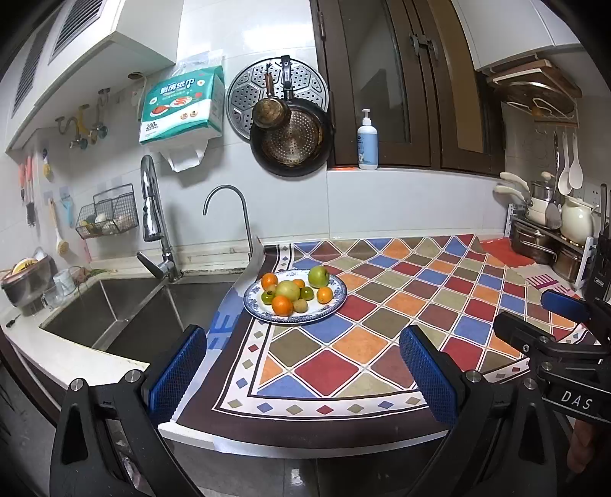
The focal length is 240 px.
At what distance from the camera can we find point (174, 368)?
2.90 inches

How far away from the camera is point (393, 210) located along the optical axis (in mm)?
677

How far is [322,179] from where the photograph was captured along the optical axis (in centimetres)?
64.5

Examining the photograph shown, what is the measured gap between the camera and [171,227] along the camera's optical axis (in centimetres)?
70.3

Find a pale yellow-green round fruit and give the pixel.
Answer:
(288,291)

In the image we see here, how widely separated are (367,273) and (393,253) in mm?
153

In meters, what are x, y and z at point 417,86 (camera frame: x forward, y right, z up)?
(0.565, 0.389, 0.586)

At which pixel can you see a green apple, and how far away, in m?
(318, 276), 0.508 m

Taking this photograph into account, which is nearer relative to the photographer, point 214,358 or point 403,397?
point 403,397

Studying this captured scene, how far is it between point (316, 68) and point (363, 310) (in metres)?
0.659

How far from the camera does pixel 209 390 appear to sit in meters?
0.277

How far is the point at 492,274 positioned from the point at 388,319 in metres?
0.387

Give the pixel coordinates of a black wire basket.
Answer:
[107, 216]

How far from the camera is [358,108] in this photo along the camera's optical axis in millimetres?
624

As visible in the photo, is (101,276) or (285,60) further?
(101,276)

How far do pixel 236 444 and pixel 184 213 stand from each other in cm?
67.9

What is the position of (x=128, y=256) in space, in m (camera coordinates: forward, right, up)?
(0.747, -0.694, 0.014)

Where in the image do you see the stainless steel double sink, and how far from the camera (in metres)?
[115, 314], 0.493 metres

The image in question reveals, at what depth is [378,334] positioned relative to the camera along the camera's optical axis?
370mm

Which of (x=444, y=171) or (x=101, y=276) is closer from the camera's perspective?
(x=444, y=171)

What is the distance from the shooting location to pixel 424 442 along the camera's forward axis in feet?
0.609

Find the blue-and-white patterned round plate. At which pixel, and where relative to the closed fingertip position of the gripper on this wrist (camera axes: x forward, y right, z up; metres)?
[336,302], offset (0.320, 0.066, -0.049)
